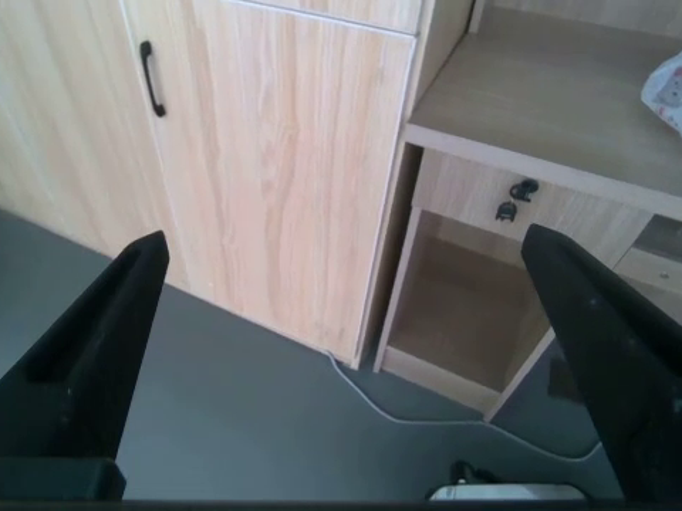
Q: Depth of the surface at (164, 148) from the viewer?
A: Estimated at 76.0cm.
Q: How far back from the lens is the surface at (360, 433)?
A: Approximately 95.3cm.
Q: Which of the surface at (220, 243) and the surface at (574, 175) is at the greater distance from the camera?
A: The surface at (220, 243) is the farther one.
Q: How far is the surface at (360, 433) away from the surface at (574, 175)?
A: Estimated: 64.2cm.
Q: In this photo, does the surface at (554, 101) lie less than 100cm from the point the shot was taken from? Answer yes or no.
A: Yes
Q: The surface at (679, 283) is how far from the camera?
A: Roughly 61.6cm from the viewpoint.
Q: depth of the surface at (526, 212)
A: Roughly 62.2cm from the viewpoint.
